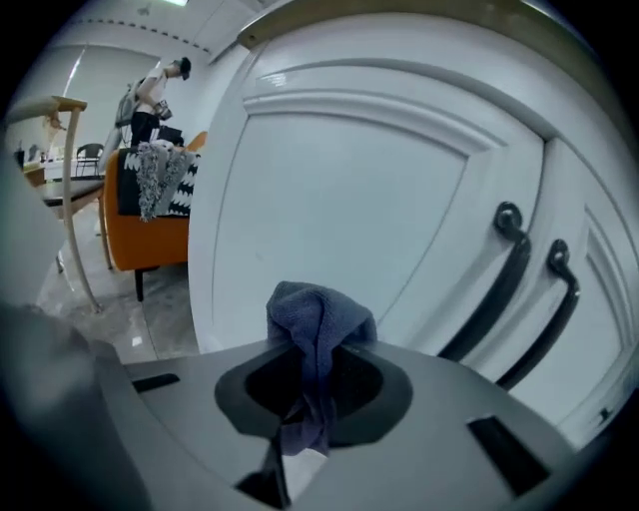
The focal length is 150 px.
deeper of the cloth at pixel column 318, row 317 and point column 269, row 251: point column 269, row 251
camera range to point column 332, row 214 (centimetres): 8.9
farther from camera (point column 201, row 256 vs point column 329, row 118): point column 201, row 256
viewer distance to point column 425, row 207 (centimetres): 6.4
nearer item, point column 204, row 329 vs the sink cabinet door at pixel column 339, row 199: sink cabinet door at pixel column 339, row 199
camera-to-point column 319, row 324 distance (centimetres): 9.0
